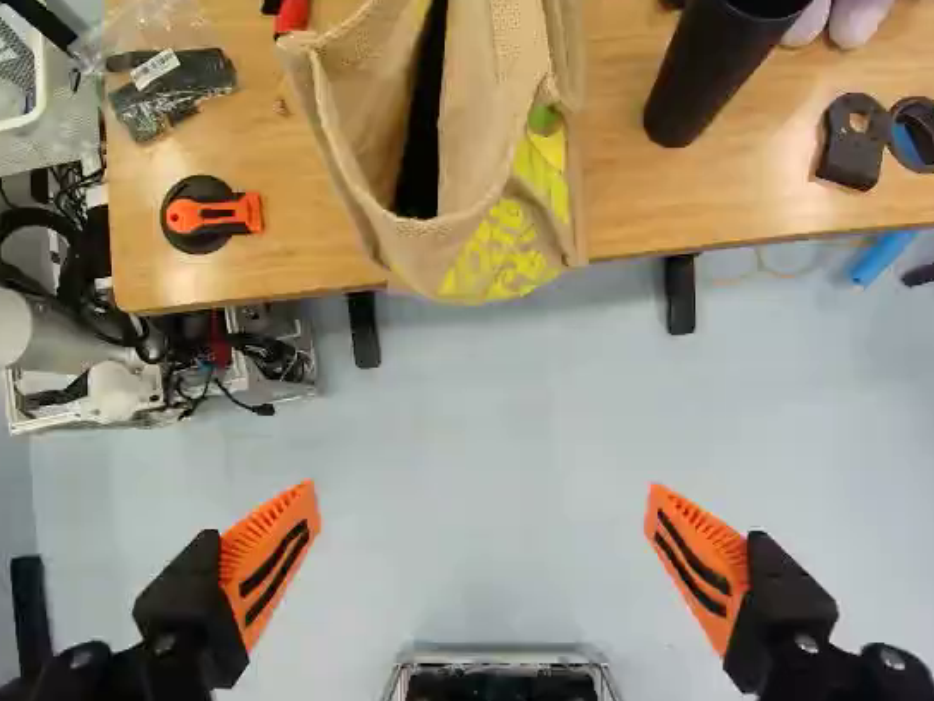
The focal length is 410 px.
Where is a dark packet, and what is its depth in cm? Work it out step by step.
Position in the image: (177, 105)
Edges: (108, 99), (235, 86)
Size in pixels = √((235 − 108)² + (99 − 86)²) = 128 px
Physical size ≈ 14.5 cm
Depth = focal length × physical size / size in pixels = 410 × 14.5 / 128 = 46.4 cm
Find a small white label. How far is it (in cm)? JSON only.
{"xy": [153, 67], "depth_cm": 44.7}
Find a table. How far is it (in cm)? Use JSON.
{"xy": [624, 207], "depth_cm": 44.5}
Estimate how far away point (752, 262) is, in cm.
109.6
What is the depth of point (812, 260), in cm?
109.0
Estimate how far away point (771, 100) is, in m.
0.440
